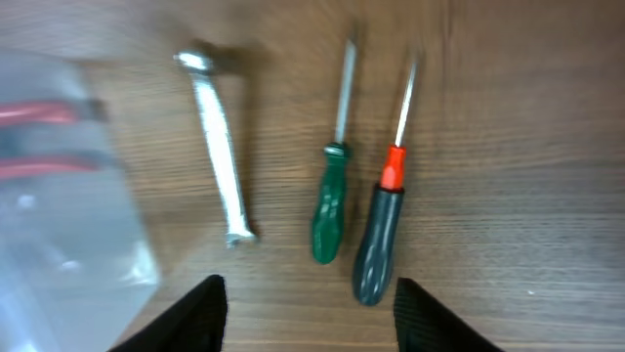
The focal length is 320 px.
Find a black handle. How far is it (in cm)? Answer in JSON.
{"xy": [374, 258], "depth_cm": 18.1}
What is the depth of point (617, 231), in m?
0.177
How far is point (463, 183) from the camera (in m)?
0.181
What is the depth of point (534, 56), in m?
0.159
